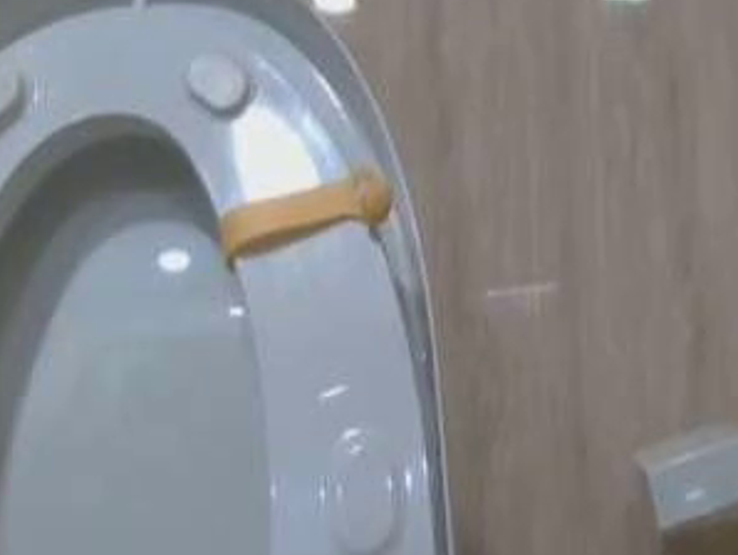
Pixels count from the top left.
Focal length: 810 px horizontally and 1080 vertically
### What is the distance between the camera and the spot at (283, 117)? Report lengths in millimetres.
484 millimetres

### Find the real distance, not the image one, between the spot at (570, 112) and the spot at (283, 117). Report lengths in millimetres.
383 millimetres

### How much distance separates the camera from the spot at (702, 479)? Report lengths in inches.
22.6 inches

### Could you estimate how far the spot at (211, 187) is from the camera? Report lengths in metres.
0.478 metres

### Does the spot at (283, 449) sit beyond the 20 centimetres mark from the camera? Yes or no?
yes

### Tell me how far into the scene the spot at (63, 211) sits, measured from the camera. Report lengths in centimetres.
52.5 centimetres

